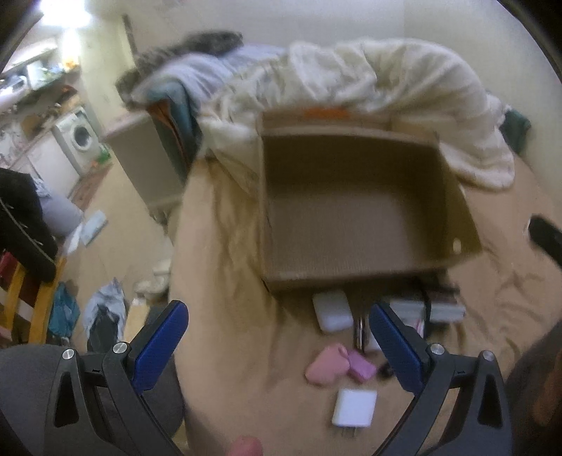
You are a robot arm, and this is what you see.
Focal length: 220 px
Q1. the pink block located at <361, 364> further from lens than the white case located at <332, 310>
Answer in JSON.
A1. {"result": false}

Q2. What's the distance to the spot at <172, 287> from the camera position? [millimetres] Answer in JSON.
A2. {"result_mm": 300}

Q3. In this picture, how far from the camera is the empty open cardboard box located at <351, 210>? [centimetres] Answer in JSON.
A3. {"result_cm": 32.4}

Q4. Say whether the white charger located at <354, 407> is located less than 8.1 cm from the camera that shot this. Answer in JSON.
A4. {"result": false}

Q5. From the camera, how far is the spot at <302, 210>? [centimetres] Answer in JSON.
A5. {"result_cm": 32.7}

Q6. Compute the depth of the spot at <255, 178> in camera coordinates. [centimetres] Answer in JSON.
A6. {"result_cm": 36.3}

